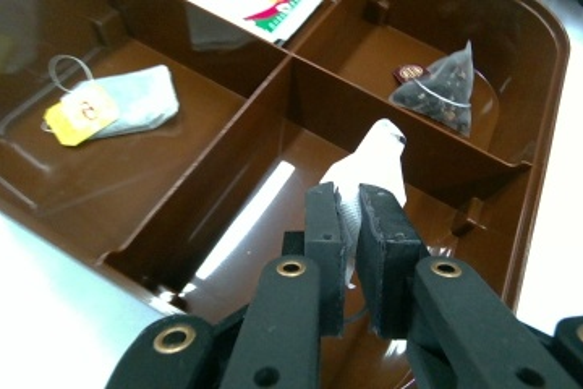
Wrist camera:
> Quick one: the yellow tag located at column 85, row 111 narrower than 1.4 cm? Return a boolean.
False
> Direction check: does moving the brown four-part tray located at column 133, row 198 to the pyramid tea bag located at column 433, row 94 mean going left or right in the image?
Right
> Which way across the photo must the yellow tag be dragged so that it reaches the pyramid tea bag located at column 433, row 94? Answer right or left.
Right
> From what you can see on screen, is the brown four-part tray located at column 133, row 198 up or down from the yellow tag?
Down
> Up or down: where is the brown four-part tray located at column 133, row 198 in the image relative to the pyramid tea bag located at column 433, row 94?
Down
